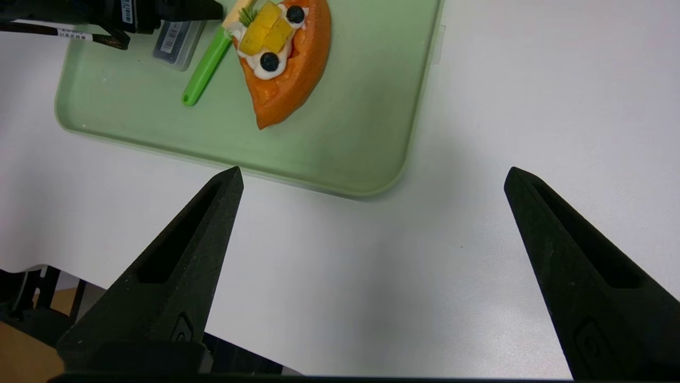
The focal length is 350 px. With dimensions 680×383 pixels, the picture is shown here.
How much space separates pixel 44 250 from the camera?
1.200ft

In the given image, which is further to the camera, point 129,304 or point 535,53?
point 535,53

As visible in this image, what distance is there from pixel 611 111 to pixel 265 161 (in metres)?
0.25

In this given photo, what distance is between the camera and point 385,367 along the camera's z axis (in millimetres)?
247

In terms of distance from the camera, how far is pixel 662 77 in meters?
0.21

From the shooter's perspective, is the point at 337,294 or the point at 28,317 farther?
the point at 28,317

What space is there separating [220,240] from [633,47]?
0.27m

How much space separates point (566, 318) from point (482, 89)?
0.20 m

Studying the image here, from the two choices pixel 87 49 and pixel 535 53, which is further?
pixel 87 49

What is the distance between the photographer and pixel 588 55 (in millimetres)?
226

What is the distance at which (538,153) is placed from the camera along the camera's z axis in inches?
9.05

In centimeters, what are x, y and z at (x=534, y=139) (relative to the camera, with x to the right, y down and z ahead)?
(12.9, -3.7, 23.1)

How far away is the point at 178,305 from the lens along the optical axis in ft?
0.24

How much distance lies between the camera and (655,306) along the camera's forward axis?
6.7cm

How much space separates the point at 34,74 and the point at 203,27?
0.779 ft

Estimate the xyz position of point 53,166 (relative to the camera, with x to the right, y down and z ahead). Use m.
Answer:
(-0.315, -0.030, 0.372)

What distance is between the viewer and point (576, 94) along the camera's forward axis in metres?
0.23

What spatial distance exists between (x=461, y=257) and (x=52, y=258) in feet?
1.34

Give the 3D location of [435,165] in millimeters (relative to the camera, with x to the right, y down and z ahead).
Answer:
(67, -20, 250)

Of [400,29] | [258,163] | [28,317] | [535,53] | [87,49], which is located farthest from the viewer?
[28,317]

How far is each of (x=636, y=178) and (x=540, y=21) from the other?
0.399 ft

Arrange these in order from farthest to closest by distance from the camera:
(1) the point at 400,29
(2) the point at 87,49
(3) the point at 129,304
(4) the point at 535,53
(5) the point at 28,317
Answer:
(5) the point at 28,317 > (2) the point at 87,49 > (1) the point at 400,29 > (4) the point at 535,53 > (3) the point at 129,304

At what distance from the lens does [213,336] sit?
29.8cm
